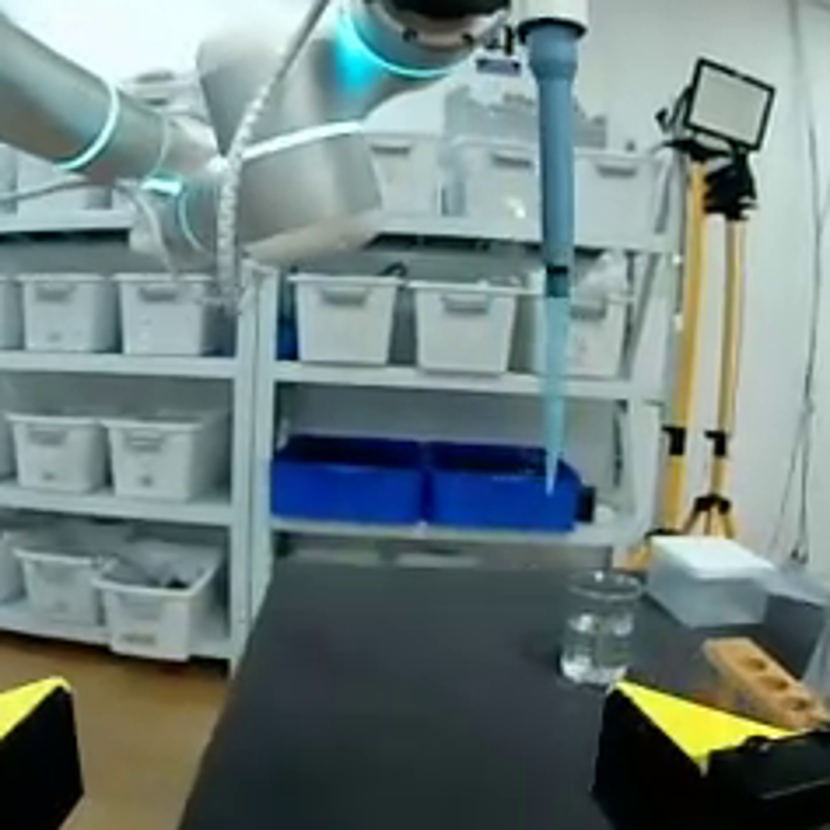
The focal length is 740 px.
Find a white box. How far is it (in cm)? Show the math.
Position in the image: (341, 306)
Edge pixels: (299, 318), (393, 318)
Apparent size = 393 - 299 = 94 px
Real size: about 25.1 cm
Distance = focal length * real size / apparent size = 740 * 25.1 / 94 = 197.6 cm
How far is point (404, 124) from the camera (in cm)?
242.9
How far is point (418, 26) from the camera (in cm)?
38.0
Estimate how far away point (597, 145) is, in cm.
239.6
